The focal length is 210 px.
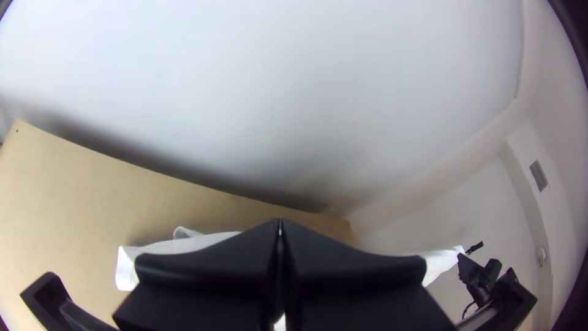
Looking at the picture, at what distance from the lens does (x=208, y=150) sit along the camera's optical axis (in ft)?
1.797

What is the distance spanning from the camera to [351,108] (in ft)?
1.674

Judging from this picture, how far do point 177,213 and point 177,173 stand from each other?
25.4cm

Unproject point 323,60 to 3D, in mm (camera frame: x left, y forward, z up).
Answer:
(-91, 386, 222)

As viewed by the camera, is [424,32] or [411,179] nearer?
[424,32]

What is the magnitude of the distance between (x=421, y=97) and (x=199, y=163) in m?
0.691

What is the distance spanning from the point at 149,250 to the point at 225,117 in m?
0.326

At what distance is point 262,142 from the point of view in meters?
0.564

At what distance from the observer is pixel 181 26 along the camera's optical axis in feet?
0.894

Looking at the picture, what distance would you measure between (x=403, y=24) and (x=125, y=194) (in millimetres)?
665

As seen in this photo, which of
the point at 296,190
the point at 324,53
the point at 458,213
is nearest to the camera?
the point at 324,53

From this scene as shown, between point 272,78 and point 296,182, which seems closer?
point 272,78

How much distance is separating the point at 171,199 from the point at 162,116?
0.189m

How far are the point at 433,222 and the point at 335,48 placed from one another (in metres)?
1.888

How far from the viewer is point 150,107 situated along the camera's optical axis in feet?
1.284

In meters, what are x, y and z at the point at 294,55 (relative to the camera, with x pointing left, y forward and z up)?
(-0.031, 0.368, 0.221)

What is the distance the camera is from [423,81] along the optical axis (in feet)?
1.478

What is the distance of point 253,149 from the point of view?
1.919 ft

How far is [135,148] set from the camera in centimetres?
47.5

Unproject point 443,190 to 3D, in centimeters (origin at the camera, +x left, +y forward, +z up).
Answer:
(-139.7, 138.9, -18.2)

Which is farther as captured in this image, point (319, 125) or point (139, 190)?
point (319, 125)

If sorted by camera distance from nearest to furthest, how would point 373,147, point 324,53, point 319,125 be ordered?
point 324,53
point 319,125
point 373,147

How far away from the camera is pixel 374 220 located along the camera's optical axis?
4.999 feet
